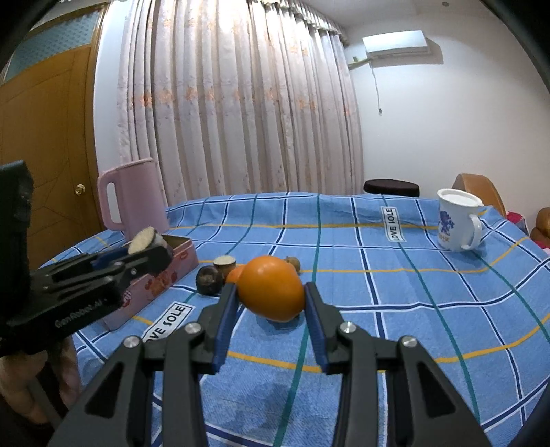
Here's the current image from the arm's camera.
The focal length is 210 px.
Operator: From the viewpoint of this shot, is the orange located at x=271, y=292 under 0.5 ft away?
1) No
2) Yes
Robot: 2
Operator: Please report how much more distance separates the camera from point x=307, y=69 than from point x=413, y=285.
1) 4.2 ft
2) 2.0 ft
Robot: 1
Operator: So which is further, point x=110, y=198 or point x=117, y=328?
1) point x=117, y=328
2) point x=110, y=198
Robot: 2
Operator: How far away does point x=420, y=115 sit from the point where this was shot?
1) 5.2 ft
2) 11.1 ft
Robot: 1
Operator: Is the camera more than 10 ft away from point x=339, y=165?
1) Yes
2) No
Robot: 2
